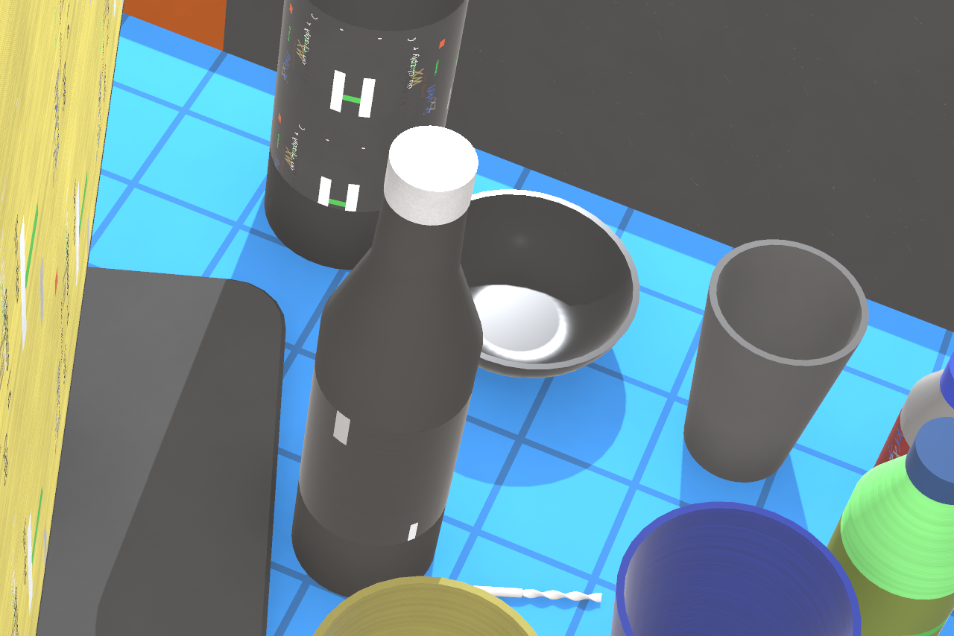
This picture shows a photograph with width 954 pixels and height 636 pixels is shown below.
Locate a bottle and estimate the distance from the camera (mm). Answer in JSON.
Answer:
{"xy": [392, 378], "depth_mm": 804}

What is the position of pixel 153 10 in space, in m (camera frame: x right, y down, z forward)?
(-0.322, -0.307, 2.255)

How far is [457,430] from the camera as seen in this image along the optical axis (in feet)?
2.785

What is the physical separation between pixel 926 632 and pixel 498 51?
27.45 inches

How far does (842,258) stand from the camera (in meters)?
1.498

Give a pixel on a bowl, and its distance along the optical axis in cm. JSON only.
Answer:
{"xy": [545, 283], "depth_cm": 102.8}

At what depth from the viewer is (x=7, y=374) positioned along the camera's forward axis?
0.578 metres

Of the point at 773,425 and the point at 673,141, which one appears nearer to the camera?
the point at 773,425

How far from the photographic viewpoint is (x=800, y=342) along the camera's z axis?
96.7 centimetres

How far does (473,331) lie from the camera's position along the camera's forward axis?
2.676ft

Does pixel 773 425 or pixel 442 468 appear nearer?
pixel 442 468

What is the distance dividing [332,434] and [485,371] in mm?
167

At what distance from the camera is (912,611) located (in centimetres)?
85.3

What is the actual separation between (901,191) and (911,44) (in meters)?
0.120

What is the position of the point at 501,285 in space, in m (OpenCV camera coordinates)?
(0.011, -0.015, 1.023)

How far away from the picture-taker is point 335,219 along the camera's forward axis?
39.21 inches

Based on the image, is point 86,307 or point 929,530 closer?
point 929,530

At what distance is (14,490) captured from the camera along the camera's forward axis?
63.0 cm

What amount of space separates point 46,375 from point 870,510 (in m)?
0.315
